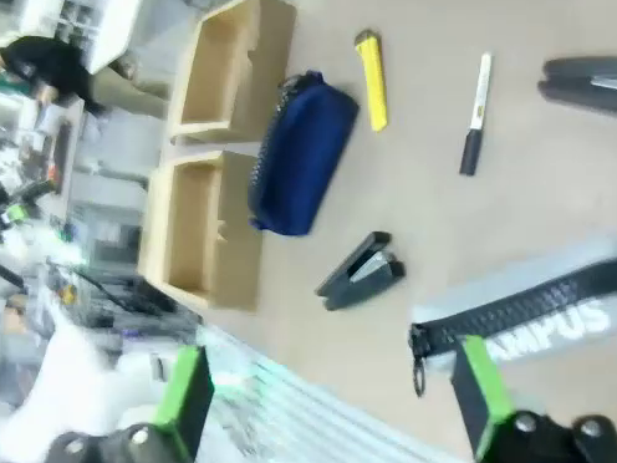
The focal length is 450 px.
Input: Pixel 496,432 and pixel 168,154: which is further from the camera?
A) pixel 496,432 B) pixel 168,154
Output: B
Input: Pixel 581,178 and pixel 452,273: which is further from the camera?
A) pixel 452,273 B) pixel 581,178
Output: A
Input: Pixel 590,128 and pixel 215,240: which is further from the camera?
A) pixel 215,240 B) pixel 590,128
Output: A
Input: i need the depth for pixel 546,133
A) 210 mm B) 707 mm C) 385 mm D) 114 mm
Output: C
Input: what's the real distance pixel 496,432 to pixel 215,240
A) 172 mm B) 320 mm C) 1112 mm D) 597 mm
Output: D
